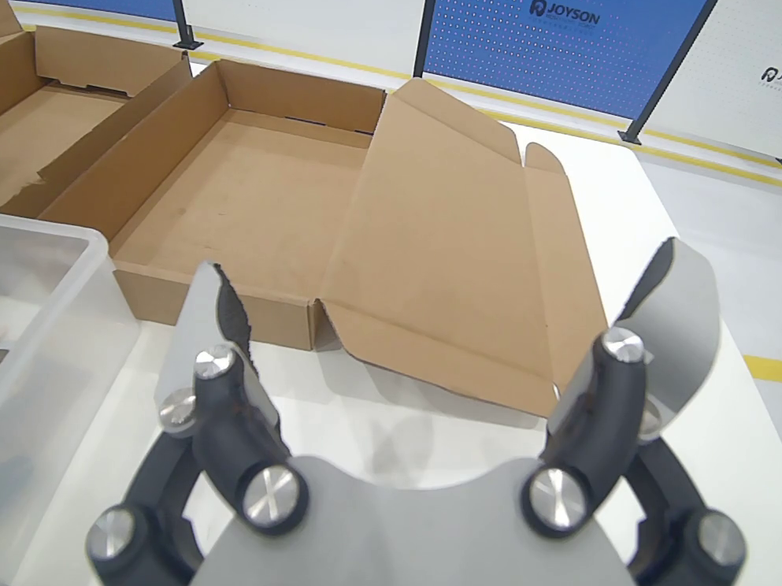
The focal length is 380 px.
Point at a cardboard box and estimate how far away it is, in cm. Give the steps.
Pixel: (441, 252)
Edges: (102, 155), (592, 274)
Apparent size = √((592 - 102)² + (274 - 155)²) = 504 px
Real size ≈ 48.1 cm
Depth = focal length × real size / apparent size = 380 × 48.1 / 504 = 36.3 cm
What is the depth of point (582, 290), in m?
0.38
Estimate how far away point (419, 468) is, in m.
0.25
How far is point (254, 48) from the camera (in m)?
2.33
